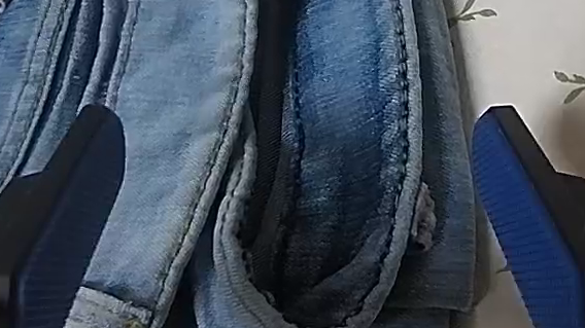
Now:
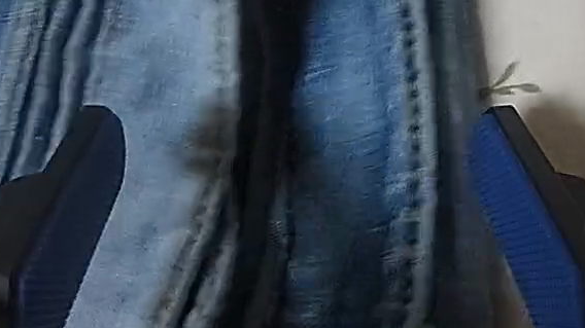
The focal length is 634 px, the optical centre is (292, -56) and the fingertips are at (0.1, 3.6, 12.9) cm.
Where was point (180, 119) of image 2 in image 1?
[206, 45]
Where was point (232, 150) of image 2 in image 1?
[250, 67]
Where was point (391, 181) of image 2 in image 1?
[383, 76]
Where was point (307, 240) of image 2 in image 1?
[315, 140]
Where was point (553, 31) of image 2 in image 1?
out of view
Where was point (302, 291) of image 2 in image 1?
[313, 180]
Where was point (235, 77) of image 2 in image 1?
[253, 7]
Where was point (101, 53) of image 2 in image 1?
[135, 0]
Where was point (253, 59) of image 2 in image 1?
out of view
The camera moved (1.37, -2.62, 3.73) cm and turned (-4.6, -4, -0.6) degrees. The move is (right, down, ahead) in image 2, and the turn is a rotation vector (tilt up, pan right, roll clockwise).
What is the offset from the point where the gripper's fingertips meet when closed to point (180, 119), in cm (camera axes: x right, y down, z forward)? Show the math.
Same point in image 1: (206, 45)
Lens distortion: small
Without the rotation = (206, 45) rotated by (4.6, 4, 0.6) degrees = (251, -8)
Disparity in y = -8 − 119 = -127 px
Pixels from centre = -8 − (-56) = 48 px
Depth = (focal length × move down − pixels from centre × move ahead) / disparity = (634 × (-2.62) − 48 × 3.73) / (-127) = (-1661.08 − 179.04) / (-127) = -1840.12 / (-127) = 14.5 cm
Right of the camera ≈ -2.7 cm
Down from the camera ≈ 4.2 cm
From the fingertips = (right, down, depth) − fingertips = (-2.7, 4.2, 14.5) − (0.1, 3.6, 12.9) = (-2.8, 0.6, 1.6) cm
If I closed now, would that point be between the fingertips? maybe
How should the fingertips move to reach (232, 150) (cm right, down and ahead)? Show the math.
Same point in image 1: (250, 67)
Lens distortion: small
Without the rotation = (250, 67) rotated by (4.6, 4, 0.6) degrees = (294, 14)
Disparity in y = 14 − 150 = -136 px
Pixels from centre = 14 − (-56) = 70 px
Depth = (focal length × move down − pixels from centre × move ahead) / disparity = (634 × (-2.62) − 70 × 3.73) / (-136) = (-1661.08 − 261.1) / (-136) = -1922.18 / (-136) = 14.1 cm
Right of the camera ≈ -1.4 cm
Down from the camera ≈ 4.8 cm
From the fingertips = (right, down, depth) − fingertips = (-1.4, 4.8, 14.1) − (0.1, 3.6, 12.9) = (-1.5, 1.2, 1.2) cm
If I closed now, would that point be between the fingertips? maybe
